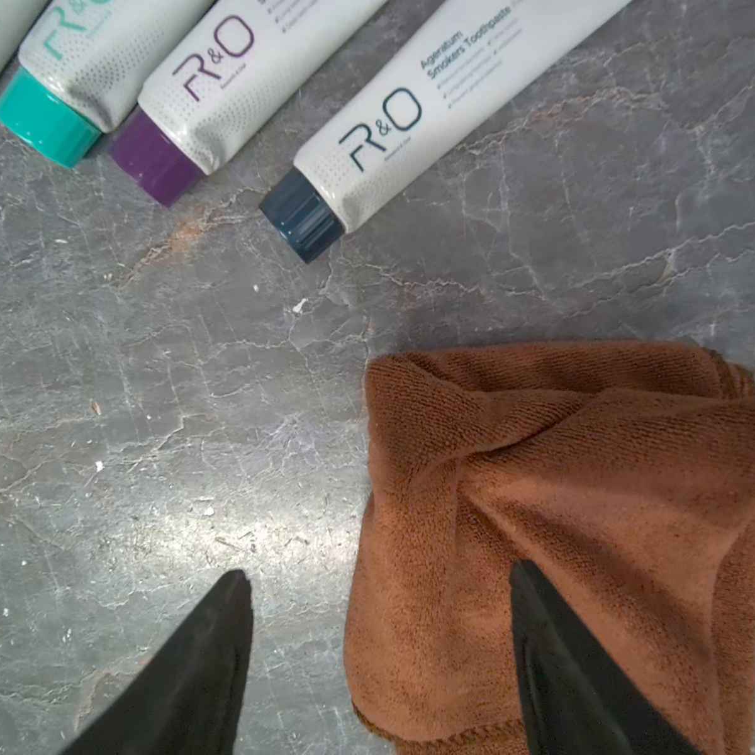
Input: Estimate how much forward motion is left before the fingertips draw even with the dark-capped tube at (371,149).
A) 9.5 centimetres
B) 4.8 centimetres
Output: A) 9.5 centimetres
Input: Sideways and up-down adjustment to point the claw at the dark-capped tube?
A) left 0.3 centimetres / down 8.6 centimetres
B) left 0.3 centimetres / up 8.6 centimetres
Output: B) left 0.3 centimetres / up 8.6 centimetres
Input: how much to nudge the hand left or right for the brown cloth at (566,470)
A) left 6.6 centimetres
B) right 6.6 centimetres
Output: B) right 6.6 centimetres
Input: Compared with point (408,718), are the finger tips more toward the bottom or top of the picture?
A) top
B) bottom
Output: A) top
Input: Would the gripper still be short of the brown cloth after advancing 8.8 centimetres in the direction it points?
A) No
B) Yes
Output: A) No
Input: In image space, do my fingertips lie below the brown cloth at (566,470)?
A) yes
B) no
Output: A) yes
